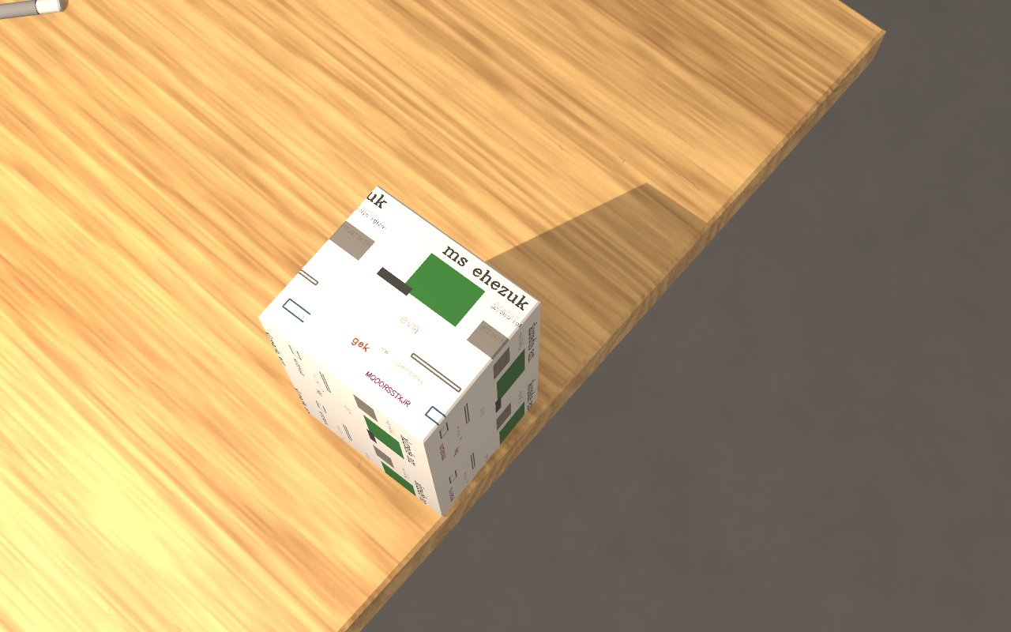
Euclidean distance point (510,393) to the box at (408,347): 7.2 cm
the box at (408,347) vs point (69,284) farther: point (69,284)
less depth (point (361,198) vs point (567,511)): point (361,198)
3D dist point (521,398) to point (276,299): 12.5 cm
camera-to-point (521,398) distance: 54.3 cm
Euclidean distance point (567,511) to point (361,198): 74.8 cm
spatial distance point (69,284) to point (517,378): 22.5 cm
